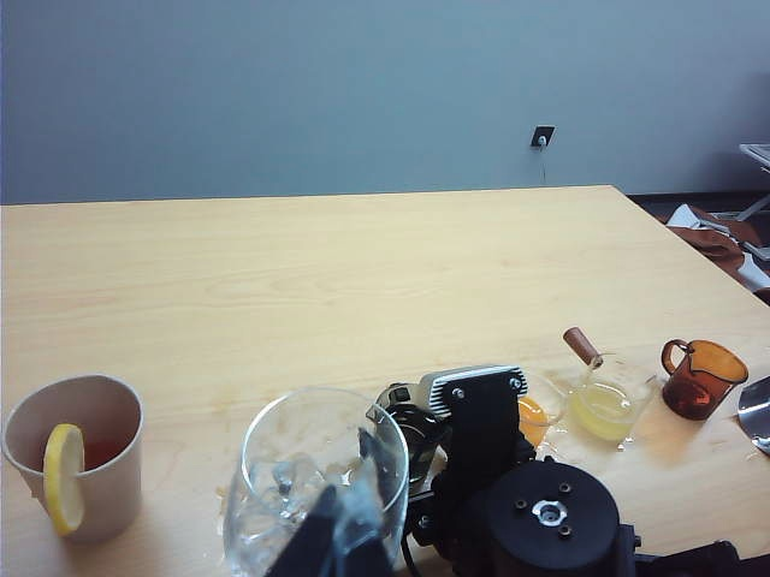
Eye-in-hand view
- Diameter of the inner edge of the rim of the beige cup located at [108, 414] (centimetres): 7.0 cm
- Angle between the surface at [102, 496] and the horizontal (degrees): 82 deg
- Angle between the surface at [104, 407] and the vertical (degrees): 9 deg
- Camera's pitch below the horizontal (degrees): 37 deg
